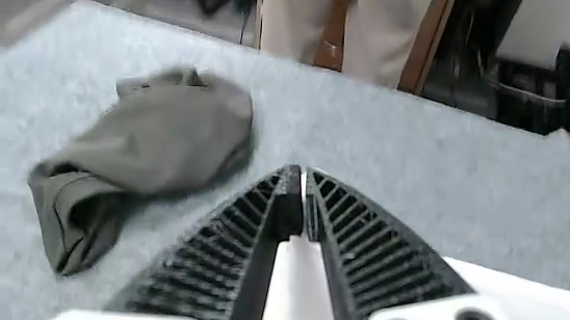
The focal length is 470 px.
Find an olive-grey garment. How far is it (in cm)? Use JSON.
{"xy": [177, 128], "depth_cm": 46.4}
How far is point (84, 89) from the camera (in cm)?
55.8
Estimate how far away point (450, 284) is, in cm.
8.5
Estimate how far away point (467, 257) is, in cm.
43.7
